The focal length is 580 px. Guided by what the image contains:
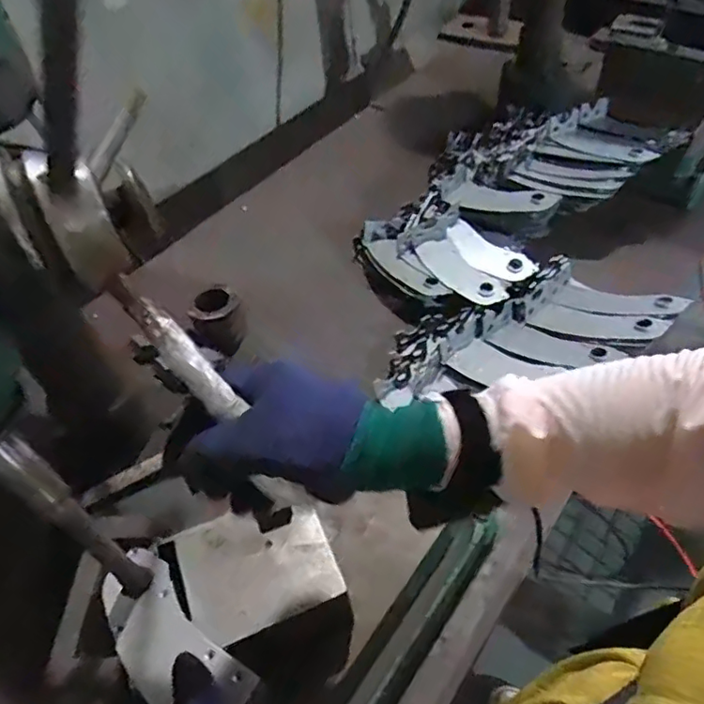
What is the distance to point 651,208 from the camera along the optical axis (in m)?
1.03

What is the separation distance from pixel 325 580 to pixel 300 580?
21mm

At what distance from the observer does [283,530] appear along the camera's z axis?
1.723ft

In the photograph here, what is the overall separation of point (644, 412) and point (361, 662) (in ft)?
1.22

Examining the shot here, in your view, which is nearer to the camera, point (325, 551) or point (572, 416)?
point (572, 416)

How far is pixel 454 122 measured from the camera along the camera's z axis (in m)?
1.30

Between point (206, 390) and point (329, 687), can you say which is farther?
point (329, 687)

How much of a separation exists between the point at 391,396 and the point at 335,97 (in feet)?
4.41

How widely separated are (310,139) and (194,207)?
48.2 cm

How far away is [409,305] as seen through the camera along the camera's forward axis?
92.4 cm

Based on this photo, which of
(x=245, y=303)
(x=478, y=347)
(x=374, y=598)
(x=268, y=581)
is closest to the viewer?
(x=268, y=581)

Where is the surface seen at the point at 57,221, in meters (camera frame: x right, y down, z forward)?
(-0.137, -0.060, 0.289)

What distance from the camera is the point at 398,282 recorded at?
0.89m

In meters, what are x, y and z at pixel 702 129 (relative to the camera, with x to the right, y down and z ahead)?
(0.649, -0.412, 1.050)

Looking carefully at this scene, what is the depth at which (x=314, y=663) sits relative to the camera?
523 mm

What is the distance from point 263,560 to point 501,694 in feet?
3.00

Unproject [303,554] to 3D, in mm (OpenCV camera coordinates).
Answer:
(-43, 181, 509)

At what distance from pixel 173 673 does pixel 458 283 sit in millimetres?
632

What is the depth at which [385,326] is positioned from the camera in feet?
3.05

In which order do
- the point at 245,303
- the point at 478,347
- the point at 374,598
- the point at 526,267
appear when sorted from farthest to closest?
1. the point at 245,303
2. the point at 526,267
3. the point at 478,347
4. the point at 374,598

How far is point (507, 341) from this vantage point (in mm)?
782

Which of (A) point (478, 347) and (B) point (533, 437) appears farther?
(A) point (478, 347)

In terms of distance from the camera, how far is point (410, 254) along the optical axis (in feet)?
3.04
